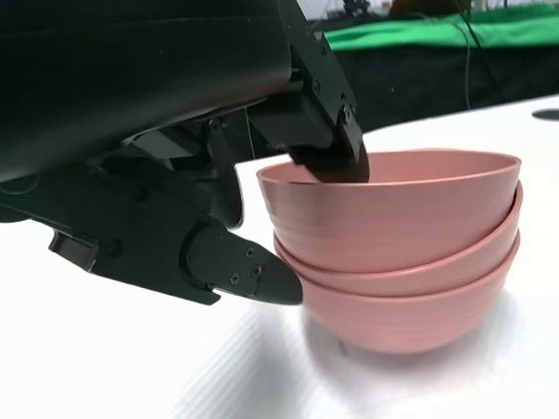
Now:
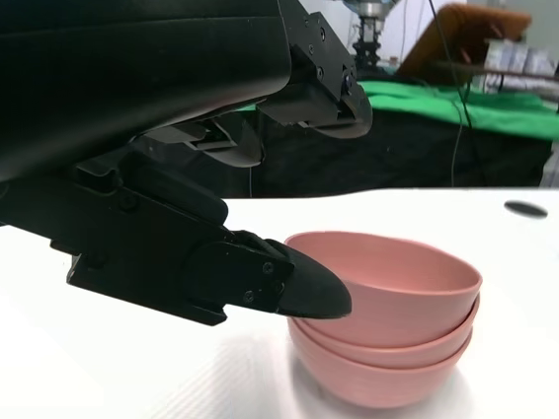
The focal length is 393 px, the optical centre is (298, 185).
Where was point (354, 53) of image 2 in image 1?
[341, 4]
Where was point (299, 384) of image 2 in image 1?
[317, 344]
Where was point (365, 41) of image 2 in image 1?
out of view
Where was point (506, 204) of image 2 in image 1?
[534, 114]
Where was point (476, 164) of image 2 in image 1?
[493, 87]
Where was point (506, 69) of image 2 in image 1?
out of view
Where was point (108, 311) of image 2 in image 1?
[92, 299]
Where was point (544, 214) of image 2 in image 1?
out of view
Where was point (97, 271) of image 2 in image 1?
on the gripper
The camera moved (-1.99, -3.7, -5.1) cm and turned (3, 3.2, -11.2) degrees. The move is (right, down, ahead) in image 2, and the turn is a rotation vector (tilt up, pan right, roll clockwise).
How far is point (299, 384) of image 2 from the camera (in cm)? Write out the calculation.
Match in image 1: (317, 344)
Lens distortion: small
Without the rotation = (317, 344) rotated by (-3, -3.2, 11.2) degrees = (261, 367)
Parallax in x = 261 - 299 = -38 px
Pixels from centre = 261 - 298 = -37 px
Depth = (focal length * move right - pixels from centre * move ahead) / parallax = (393 * (-1.99) - (-37) * (-5.1)) / (-38) = (-782.07 - 188.7) / (-38) = -970.77 / (-38) = 25.5 cm
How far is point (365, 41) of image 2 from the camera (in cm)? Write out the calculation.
Match in image 1: out of view, so can't triangulate
Depth: about 125.0 cm
